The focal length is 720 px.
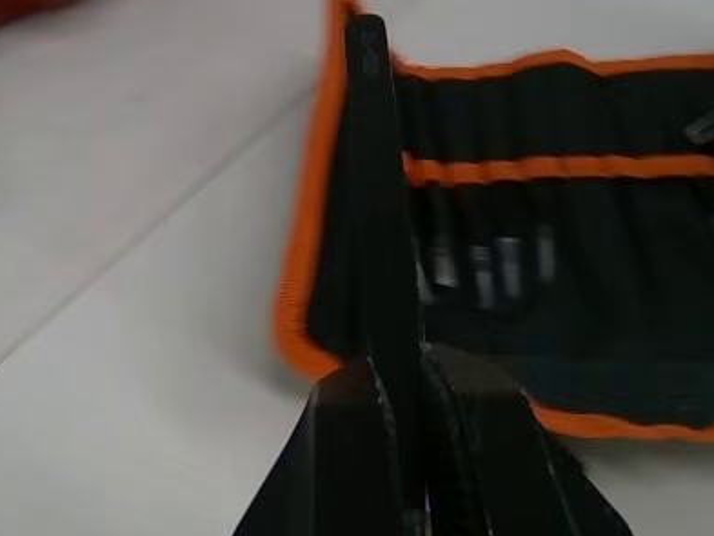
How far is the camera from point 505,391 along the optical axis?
76 mm

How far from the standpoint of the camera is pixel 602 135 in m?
0.29

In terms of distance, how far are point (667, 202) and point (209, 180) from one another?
17.8 cm

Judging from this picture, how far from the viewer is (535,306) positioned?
0.24 m

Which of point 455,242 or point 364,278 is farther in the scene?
point 455,242

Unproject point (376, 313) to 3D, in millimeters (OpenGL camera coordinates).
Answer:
(3, -6, -101)

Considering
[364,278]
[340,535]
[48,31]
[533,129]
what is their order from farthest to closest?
[48,31], [533,129], [364,278], [340,535]

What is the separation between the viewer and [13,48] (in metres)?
0.36

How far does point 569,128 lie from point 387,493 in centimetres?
25.8

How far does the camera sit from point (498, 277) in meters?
0.25

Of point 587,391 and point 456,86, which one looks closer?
point 587,391

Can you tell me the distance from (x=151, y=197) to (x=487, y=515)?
0.829 ft

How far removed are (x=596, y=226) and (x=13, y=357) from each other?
214 millimetres

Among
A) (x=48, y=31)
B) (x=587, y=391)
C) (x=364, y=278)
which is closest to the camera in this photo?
(x=364, y=278)

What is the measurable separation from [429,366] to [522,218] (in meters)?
0.19

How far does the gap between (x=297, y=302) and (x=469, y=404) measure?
0.16 meters

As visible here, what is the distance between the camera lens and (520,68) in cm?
31.9

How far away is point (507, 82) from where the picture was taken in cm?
31.5

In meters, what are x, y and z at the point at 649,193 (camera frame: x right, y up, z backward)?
(0.111, 0.028, -0.276)

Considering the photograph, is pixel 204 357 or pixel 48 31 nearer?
pixel 204 357

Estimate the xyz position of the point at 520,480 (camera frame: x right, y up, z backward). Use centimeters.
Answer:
(1.5, -2.0, -6.5)

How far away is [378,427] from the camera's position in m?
0.07

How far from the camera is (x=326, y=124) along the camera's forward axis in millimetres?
272
